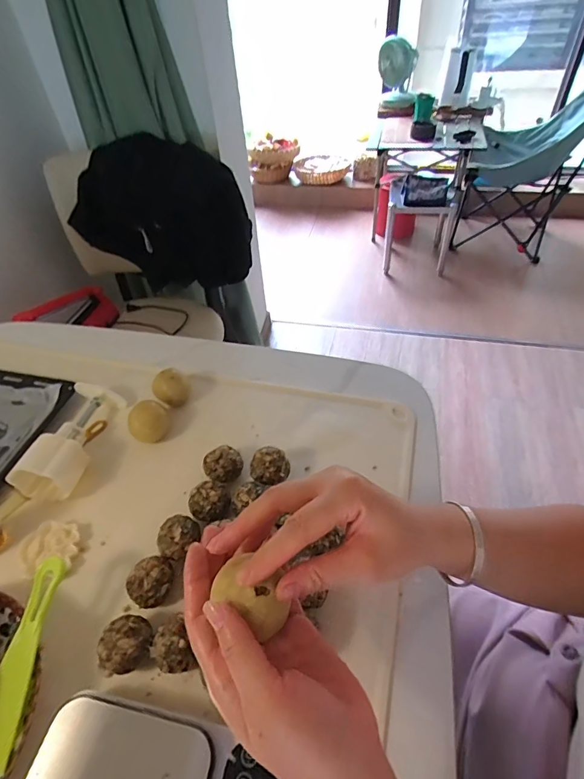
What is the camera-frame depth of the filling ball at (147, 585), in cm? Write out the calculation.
Opposite edges: (150, 556), (150, 609)
True size across the view ≈ 4.7 cm
Apparent size = 609 - 556 = 53 px
Focal length ≈ 420 px
Distance = focal length · true size / apparent size = 420 · 4.7 / 53 = 37.2 cm
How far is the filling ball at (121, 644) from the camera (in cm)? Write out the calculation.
Opposite edges: (124, 614), (124, 674)
True size across the view ≈ 5.0 cm
Apparent size = 674 - 614 = 60 px
Distance = focal length · true size / apparent size = 420 · 5.0 / 60 = 35.0 cm
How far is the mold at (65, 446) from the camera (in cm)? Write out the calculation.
Opposite edges: (110, 389), (27, 498)
True size across the view ≈ 16.1 cm
Apparent size = √((110 - 27)² + (498 - 389)²) = 137 px
Distance = focal length · true size / apparent size = 420 · 16.1 / 137 = 49.4 cm
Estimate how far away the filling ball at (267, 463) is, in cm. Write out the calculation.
Opposite edges: (249, 466), (290, 466)
True size across the view ≈ 4.4 cm
Apparent size = 290 - 249 = 41 px
Distance = focal length · true size / apparent size = 420 · 4.4 / 41 = 45.1 cm
